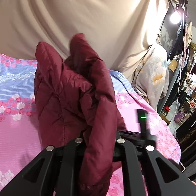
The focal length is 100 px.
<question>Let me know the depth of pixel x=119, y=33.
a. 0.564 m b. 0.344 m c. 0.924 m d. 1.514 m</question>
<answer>a</answer>
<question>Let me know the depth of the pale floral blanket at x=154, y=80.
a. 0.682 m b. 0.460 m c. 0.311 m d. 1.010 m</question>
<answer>a</answer>
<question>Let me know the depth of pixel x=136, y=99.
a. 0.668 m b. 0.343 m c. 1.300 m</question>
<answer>a</answer>
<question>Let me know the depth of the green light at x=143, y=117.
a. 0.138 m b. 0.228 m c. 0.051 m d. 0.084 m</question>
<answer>b</answer>
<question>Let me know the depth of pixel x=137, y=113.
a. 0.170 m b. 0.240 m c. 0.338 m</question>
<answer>b</answer>
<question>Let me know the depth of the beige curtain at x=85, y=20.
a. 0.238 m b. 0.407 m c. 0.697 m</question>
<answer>b</answer>
